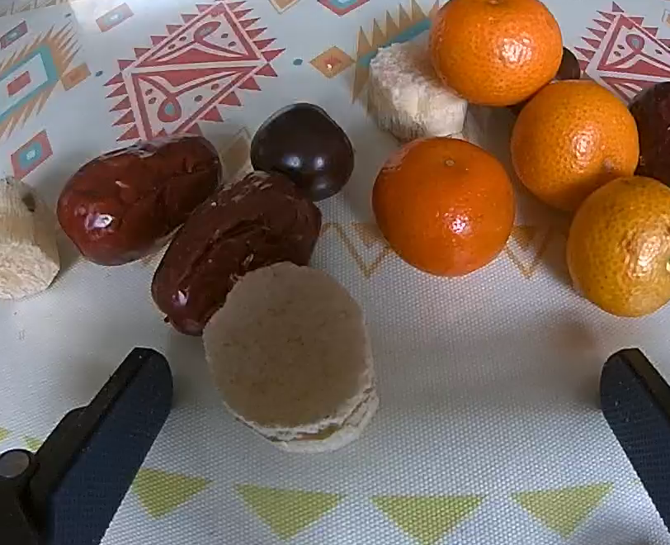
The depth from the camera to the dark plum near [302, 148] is 12.7 cm.
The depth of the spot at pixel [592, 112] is 10.9 cm.
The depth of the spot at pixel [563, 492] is 10.0 cm.
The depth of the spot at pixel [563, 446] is 10.5 cm.
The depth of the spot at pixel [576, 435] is 10.6 cm.
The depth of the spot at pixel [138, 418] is 9.9 cm.
